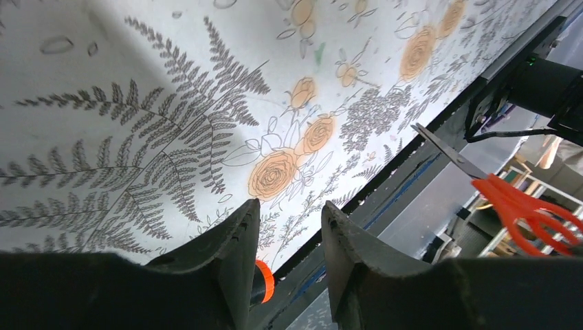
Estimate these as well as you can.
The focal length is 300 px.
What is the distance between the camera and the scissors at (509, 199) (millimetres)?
about 127 millimeters
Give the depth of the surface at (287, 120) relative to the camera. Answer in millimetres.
about 177 millimeters
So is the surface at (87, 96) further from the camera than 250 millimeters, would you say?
nope
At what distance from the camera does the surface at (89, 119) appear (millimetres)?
about 108 millimeters
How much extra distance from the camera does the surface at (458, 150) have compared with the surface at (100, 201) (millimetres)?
about 298 millimeters
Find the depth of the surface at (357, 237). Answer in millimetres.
about 94 millimeters
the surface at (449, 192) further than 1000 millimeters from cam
nope
